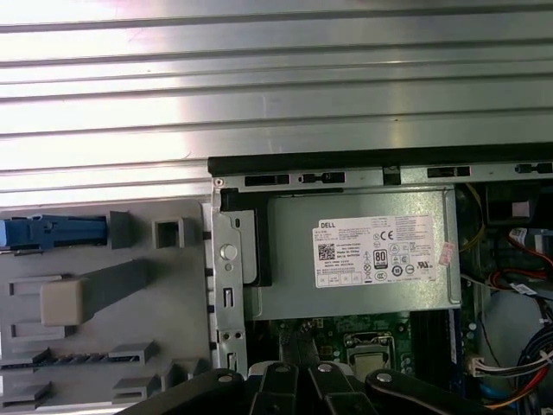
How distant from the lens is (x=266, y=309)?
21.3 centimetres

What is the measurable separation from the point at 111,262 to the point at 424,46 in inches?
16.43

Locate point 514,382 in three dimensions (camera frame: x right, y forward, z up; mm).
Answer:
(225, 319, -162)

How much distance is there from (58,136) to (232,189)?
0.278m

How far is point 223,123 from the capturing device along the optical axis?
0.374 meters

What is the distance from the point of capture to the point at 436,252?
0.216 m

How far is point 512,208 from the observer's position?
8.86 inches

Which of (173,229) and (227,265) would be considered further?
(173,229)

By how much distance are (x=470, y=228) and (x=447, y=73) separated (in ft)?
0.572

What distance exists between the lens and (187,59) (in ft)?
1.228

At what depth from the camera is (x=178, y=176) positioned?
1.219 feet

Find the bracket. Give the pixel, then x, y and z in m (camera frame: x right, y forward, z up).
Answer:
(52,232), at (-0.163, 0.246, -0.015)

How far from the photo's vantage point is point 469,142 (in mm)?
379

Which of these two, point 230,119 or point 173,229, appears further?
point 230,119

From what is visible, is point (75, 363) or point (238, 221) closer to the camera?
point (238, 221)

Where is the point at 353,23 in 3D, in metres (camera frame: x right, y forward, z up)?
(0.086, 0.379, 0.209)

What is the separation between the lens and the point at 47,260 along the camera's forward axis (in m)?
0.356

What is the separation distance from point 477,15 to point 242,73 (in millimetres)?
274
